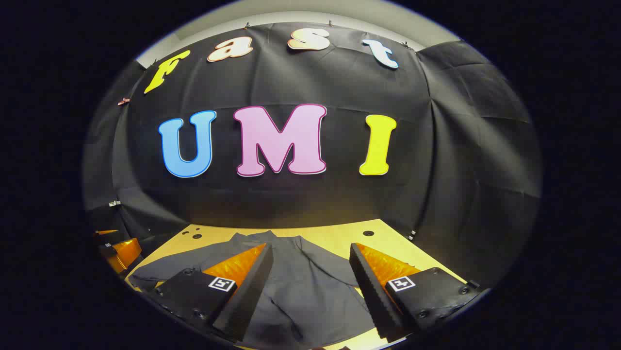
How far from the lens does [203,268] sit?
1.122 ft

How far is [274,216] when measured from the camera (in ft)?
2.325

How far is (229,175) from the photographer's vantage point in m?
0.620

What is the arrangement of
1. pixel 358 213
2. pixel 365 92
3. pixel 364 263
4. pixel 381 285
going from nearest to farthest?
pixel 381 285
pixel 364 263
pixel 365 92
pixel 358 213

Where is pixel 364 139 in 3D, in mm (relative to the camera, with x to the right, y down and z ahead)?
(246, -214, 679)

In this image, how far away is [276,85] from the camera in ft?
1.800

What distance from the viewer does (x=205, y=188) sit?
24.26 inches

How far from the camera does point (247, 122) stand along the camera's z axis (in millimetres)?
570

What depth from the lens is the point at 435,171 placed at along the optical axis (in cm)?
71.6

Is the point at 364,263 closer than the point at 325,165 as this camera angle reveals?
Yes

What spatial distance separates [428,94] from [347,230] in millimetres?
1105

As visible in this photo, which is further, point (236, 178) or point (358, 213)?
point (358, 213)

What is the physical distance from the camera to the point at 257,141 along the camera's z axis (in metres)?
0.597

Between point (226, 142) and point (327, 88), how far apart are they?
0.521 metres

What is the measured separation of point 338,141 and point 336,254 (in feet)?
1.741

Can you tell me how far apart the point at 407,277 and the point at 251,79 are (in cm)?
80.4

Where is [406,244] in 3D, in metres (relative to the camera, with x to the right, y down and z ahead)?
(0.424, 0.327, 0.541)

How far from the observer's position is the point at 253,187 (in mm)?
652

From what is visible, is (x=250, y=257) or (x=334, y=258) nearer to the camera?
(x=250, y=257)

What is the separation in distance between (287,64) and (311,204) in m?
0.770

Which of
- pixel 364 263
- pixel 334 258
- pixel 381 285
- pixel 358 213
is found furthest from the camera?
pixel 358 213

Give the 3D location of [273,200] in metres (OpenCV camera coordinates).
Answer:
(-0.172, 0.109, 0.685)

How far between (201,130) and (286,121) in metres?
0.397
